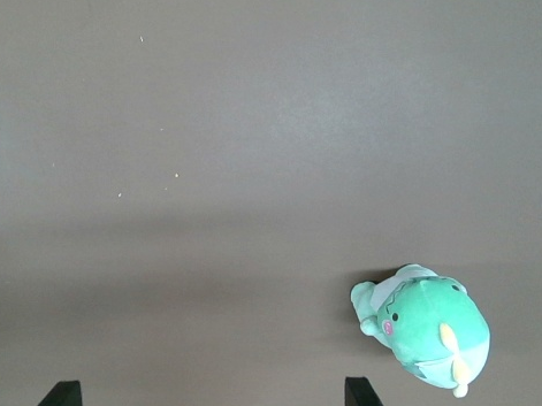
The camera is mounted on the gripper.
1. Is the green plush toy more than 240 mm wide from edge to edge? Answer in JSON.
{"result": false}
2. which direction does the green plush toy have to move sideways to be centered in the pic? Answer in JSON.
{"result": "left"}
